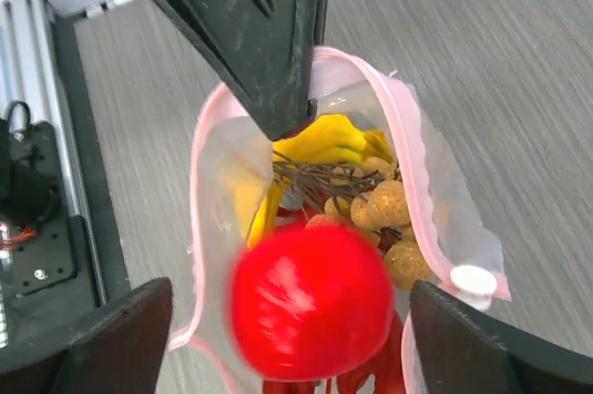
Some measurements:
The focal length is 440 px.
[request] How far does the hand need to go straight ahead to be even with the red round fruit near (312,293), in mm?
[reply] 17
